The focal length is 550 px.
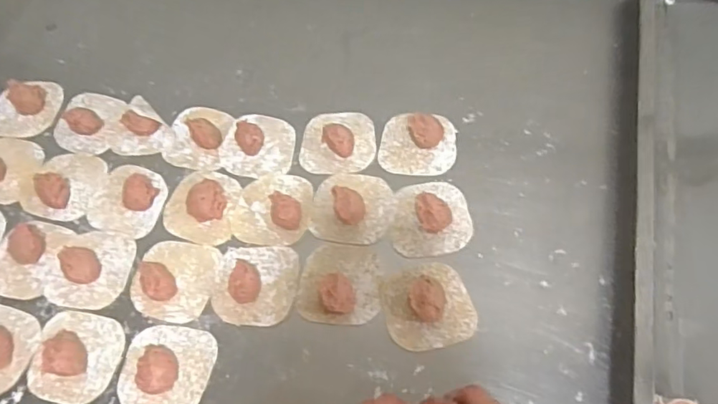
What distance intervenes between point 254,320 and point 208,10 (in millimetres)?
413

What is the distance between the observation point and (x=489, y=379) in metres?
0.467

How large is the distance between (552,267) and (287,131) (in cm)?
30.6

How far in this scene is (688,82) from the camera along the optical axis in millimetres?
593

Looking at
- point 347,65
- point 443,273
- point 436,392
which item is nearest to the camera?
point 436,392

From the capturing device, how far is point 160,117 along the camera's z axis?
60.2 centimetres

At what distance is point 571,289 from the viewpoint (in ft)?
1.631

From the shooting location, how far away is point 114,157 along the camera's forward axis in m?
0.593

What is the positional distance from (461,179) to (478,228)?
0.056 meters

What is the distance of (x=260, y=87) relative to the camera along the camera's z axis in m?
0.636

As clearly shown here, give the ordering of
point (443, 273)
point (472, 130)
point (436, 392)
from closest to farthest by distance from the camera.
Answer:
point (436, 392)
point (443, 273)
point (472, 130)

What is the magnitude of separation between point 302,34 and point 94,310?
1.282 ft

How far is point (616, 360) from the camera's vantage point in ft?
1.535

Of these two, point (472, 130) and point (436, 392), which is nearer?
point (436, 392)

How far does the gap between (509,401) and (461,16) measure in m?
0.440

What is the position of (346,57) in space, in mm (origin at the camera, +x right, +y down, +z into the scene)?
(-15, -171, 649)

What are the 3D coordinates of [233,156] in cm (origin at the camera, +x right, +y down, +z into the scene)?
(-13.4, -4.8, 58.5)

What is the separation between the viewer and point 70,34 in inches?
26.88

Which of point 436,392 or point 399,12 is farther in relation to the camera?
point 399,12

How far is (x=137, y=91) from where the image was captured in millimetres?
644

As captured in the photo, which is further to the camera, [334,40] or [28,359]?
[334,40]

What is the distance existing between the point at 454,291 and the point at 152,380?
272 millimetres

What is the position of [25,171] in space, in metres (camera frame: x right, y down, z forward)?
(-0.357, -0.033, 0.587)
